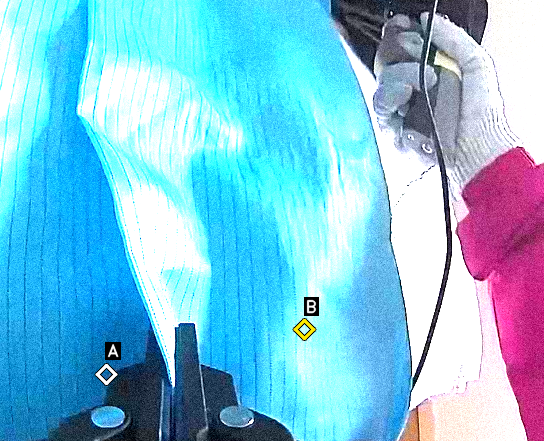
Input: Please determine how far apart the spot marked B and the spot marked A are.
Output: Close to 75 mm.
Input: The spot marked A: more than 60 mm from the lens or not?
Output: Yep
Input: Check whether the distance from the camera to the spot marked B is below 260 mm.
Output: Yep
